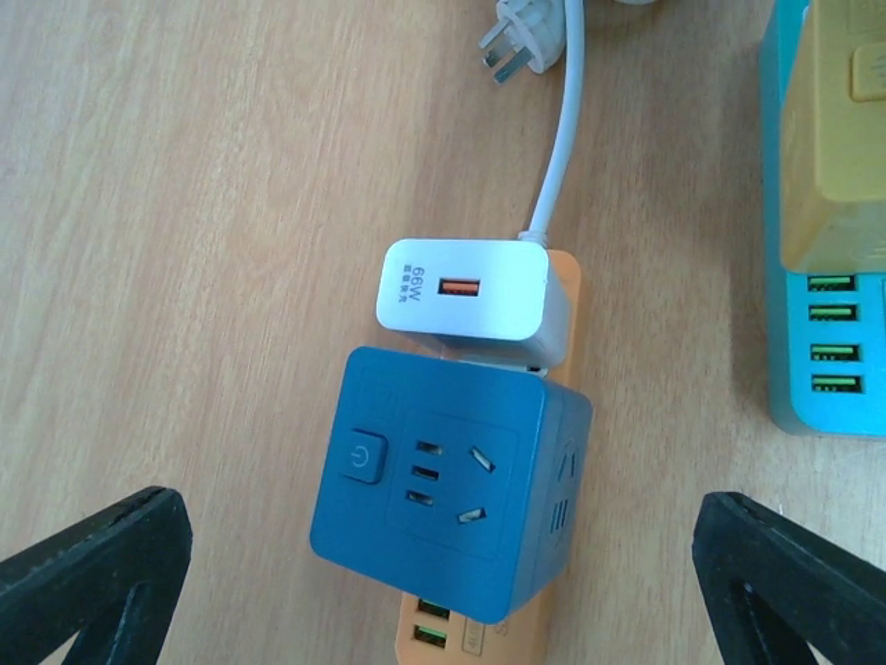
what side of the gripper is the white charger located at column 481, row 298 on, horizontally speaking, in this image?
right

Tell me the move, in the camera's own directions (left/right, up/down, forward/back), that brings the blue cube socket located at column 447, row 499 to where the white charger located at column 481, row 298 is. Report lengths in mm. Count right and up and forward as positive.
[10, 50, 19]

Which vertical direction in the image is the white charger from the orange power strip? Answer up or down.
up

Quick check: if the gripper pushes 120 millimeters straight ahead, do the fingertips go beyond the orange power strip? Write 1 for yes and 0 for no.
1

